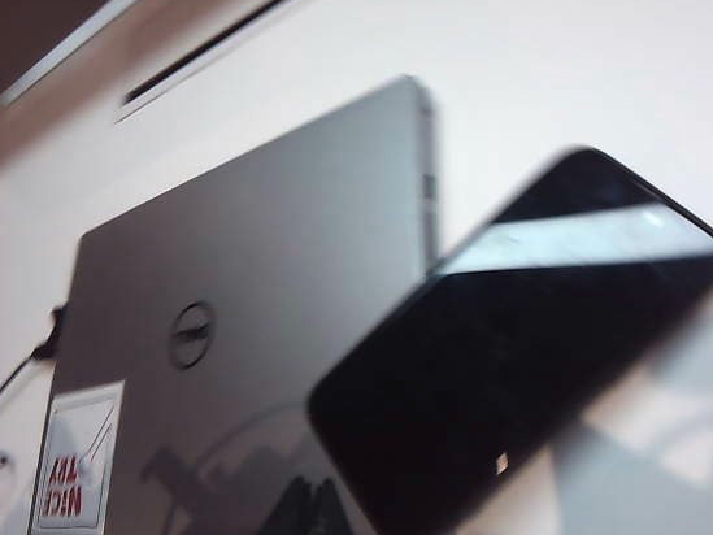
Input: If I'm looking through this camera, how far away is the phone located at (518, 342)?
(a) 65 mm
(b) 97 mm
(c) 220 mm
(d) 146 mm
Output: c
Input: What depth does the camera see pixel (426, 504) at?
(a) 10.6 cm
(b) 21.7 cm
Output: b
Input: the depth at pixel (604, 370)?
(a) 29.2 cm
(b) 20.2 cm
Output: b
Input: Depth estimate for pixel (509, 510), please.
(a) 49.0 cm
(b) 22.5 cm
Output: b
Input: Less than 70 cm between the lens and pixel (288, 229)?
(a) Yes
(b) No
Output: a
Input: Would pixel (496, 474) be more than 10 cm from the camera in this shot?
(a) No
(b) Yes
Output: b
